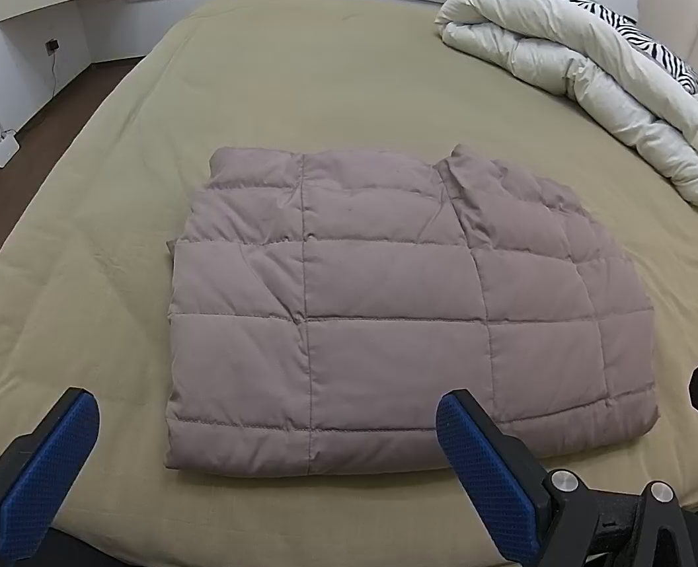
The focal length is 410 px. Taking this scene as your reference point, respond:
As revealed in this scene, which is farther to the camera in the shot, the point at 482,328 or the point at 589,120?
the point at 589,120

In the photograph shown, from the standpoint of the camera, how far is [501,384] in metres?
0.23

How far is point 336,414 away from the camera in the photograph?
207 mm

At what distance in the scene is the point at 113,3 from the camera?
1.48 m

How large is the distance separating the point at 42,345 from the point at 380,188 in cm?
28.5

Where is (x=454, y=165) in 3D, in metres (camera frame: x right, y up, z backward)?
(0.105, 0.111, -0.376)

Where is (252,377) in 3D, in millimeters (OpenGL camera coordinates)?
(-51, -51, -214)

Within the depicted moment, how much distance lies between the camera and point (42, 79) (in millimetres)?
1324

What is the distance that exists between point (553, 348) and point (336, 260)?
0.16m

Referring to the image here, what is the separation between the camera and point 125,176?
35.4 centimetres

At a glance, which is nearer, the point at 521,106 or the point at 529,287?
the point at 529,287

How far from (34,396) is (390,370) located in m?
0.22

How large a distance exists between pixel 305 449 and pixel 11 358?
0.694 ft

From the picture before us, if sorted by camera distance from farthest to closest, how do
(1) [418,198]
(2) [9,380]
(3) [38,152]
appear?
(3) [38,152], (1) [418,198], (2) [9,380]

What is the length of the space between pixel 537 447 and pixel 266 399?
158 mm

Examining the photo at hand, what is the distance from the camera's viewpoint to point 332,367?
0.22m

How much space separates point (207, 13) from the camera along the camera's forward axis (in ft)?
2.79

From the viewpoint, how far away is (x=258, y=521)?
184 millimetres

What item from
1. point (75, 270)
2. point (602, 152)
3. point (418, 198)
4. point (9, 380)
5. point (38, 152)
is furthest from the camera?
point (38, 152)

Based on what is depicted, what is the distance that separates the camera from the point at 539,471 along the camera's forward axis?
0.08 m

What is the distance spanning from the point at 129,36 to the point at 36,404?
86.88 inches

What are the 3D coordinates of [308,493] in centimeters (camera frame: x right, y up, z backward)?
(-1.8, -11.3, -20.0)

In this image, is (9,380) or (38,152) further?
(38,152)
